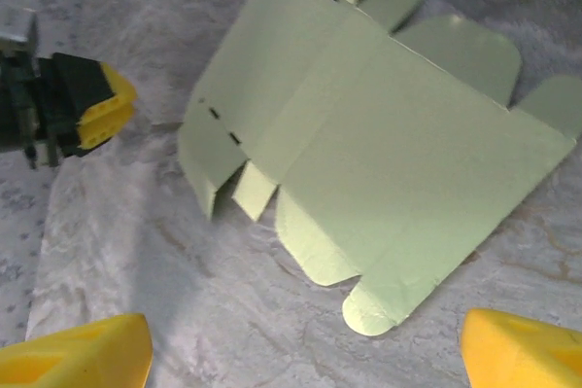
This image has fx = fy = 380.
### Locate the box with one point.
(378, 148)

